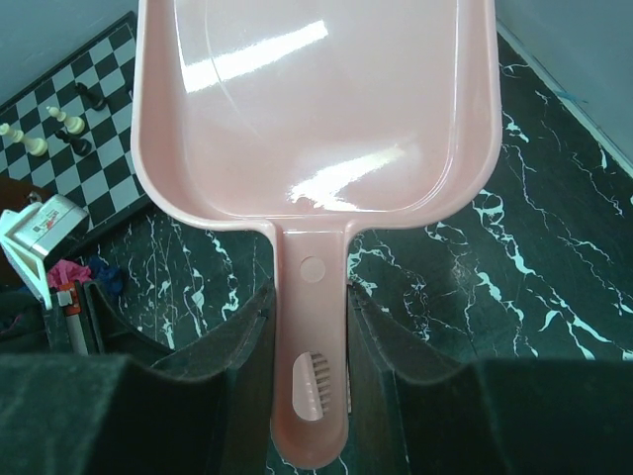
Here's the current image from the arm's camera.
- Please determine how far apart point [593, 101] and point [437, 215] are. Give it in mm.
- Straight line: 339 millimetres.
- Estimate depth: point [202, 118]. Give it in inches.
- Point [202, 118] sits about 7 inches away.
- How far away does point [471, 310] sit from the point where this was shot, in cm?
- 35 centimetres from the camera.
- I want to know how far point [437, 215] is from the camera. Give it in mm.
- 132 millimetres or so.
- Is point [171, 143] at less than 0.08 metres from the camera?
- no
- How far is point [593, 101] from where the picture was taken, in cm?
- It's about 36 centimetres away.
